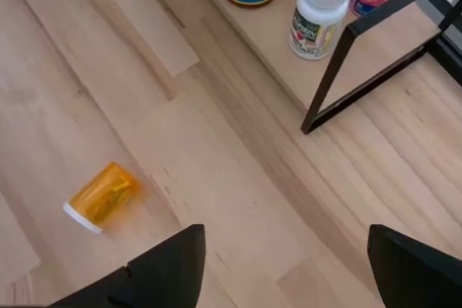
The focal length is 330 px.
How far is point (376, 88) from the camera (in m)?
0.418
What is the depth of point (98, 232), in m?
0.333
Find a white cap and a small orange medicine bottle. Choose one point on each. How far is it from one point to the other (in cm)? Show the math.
White cap: at (70, 210), depth ≈ 31.6 cm
Small orange medicine bottle: at (110, 189), depth ≈ 33.7 cm
Gap in the image plane ≈ 3.6 cm
Depth gap = 33.7 − 31.6 = 2.1 cm
Straight-line distance = √(gap in the image plane² + depth gap²) = √(3.6² + 2.1²) = 4.2 cm
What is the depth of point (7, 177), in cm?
36.5
